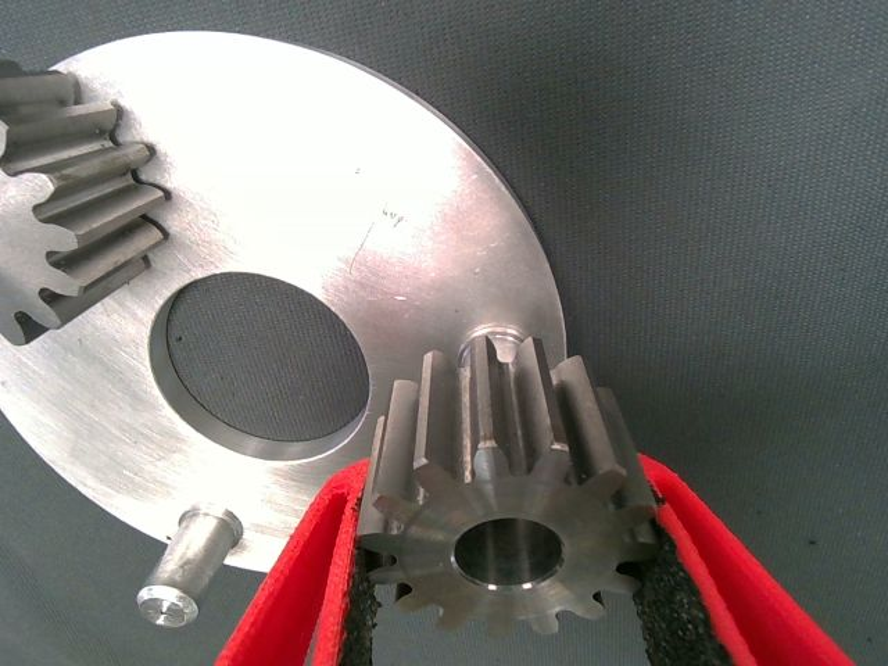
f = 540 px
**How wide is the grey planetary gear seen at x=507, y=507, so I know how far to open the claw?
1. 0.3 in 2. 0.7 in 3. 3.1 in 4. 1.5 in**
4

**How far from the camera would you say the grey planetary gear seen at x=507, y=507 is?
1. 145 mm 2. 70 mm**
2

